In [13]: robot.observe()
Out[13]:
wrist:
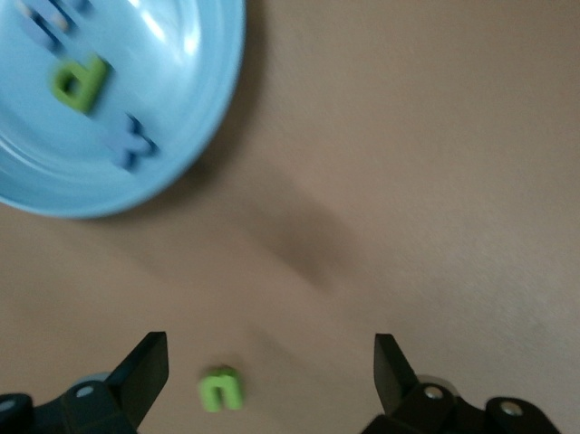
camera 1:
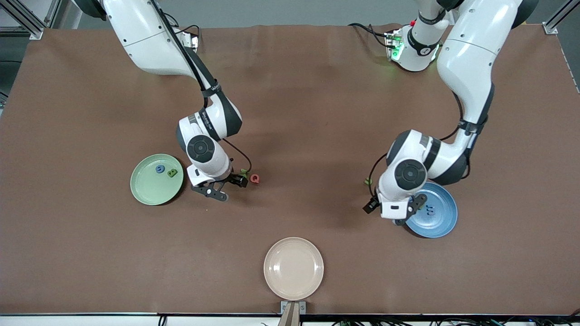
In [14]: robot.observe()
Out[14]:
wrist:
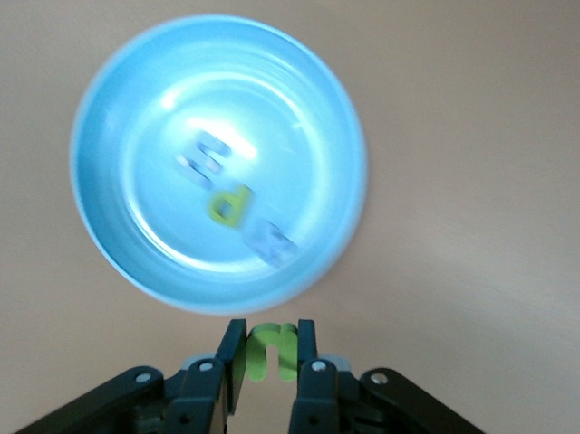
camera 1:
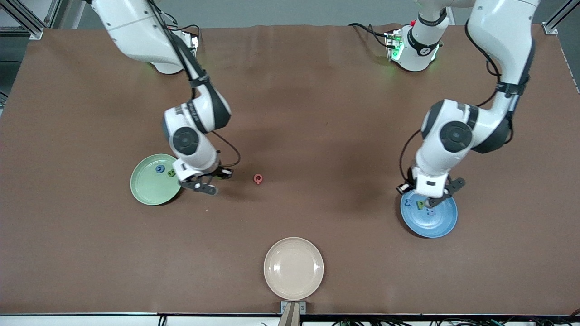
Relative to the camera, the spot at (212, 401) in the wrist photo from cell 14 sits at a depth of 9 cm.
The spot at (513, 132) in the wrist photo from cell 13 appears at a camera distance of 18 cm.
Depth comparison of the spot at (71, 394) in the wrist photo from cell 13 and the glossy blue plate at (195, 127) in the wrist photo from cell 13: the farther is the glossy blue plate at (195, 127) in the wrist photo from cell 13.
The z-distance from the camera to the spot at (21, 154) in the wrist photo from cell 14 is 26 cm.
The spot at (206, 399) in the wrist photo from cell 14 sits 9 cm from the camera.
